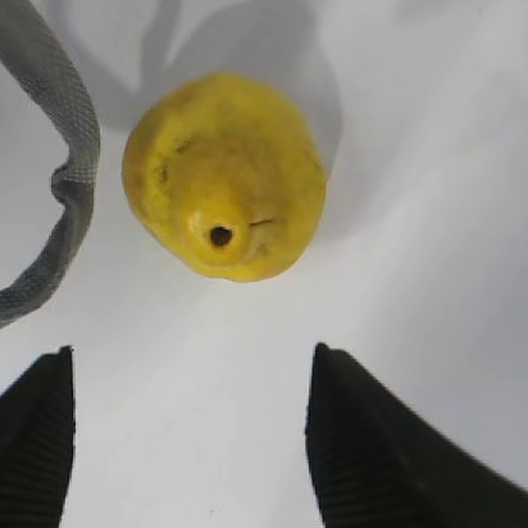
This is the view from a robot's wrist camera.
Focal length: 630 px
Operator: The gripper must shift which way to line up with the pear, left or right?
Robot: Right.
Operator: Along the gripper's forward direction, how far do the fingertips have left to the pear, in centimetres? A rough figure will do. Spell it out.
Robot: Eight centimetres.
